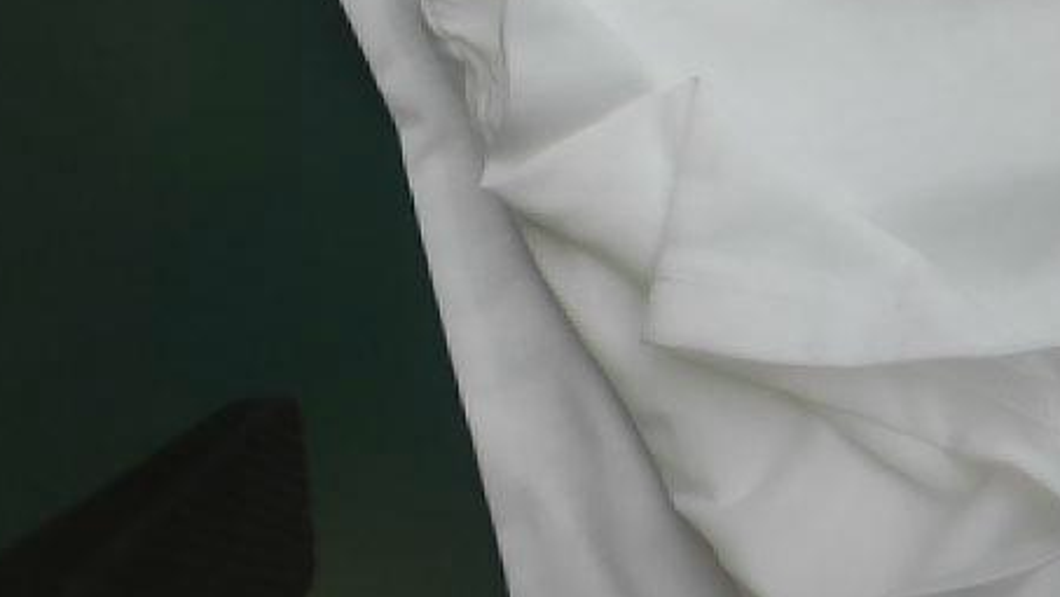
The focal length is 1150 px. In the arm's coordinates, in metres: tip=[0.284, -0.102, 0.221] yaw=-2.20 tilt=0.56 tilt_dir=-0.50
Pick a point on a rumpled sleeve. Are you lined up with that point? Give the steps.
Rumpled sleeve: at (738, 277)
Where the gripper would land: (766, 435)
Gap right in the picture ≈ -0.005 m
Gap up in the picture ≈ 0.034 m
Picture right, in the arm's axes = (cos(yaw), sin(yaw)) = (cos(-2.20), sin(-2.20)) = (-0.589, -0.808)
Picture up, in the arm's axes = (-sin(yaw), cos(yaw)) = (0.808, -0.589)
Move = gap right · picture right + gap up · picture up = -0.005 · (-0.589, -0.808) + 0.034 · (0.808, -0.589) = (0.030, -0.016) m
Target = tip + move = (0.284, -0.102) + (0.030, -0.016) = (0.314, -0.118) m
Length of the move = √(0.030² + (-0.016)²) = 0.034 m
Lined up (within 0.02 m)? 0.034 ≥ 0.02, so no
